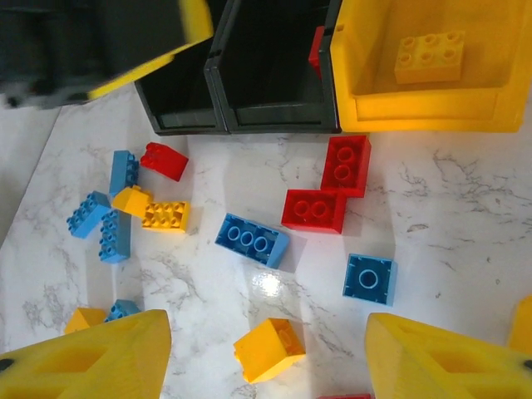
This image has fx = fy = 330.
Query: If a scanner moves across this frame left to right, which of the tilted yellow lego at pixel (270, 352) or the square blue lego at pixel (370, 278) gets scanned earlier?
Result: the tilted yellow lego
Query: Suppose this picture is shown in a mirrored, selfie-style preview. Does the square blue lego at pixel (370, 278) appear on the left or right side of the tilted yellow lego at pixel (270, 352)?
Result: left
